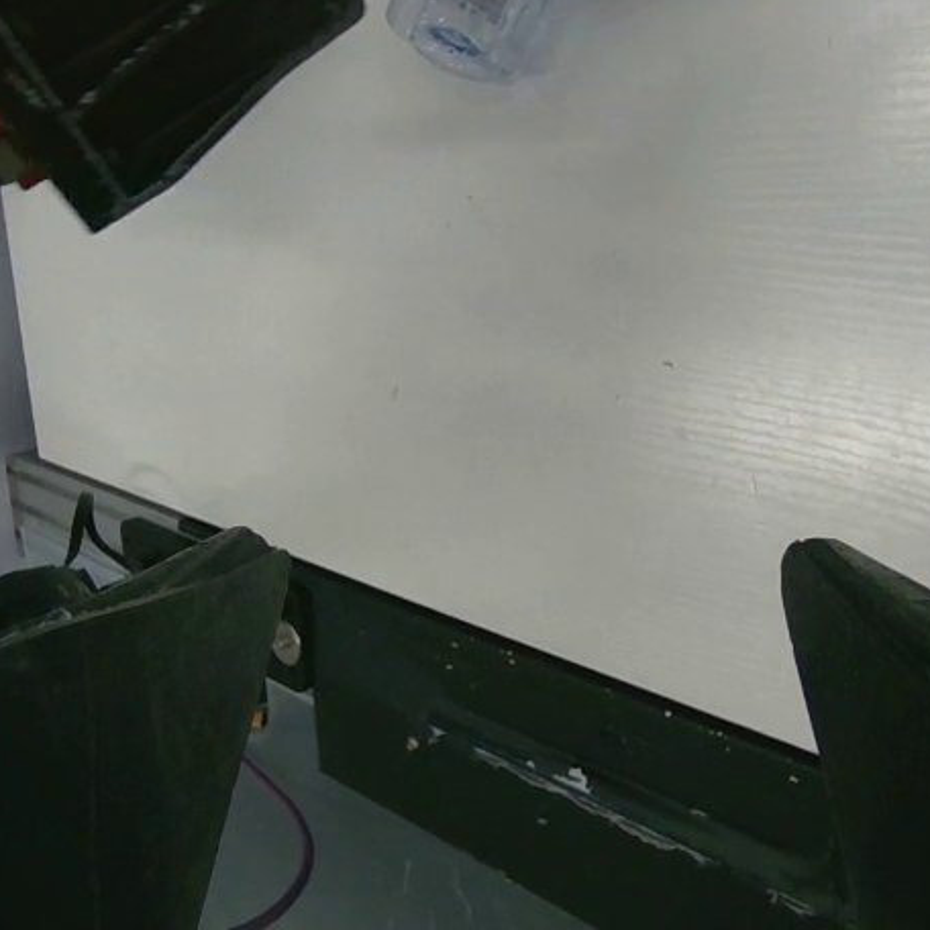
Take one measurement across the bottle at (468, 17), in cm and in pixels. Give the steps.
Actual size ≈ 6.6 cm
Opposite edges: (388, 17), (559, 17)
Size in pixels = 559 - 388 = 171 px
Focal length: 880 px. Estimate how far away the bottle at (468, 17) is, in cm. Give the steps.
Depth = focal length * actual size / size in pixels = 880 * 6.6 / 171 = 34.0 cm
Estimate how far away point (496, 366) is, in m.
0.40
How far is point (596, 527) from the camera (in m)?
0.38
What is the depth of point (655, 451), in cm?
35.7
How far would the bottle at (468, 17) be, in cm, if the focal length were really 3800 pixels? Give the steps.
Depth = focal length * actual size / size in pixels = 3800 * 6.6 / 171 = 146.7 cm
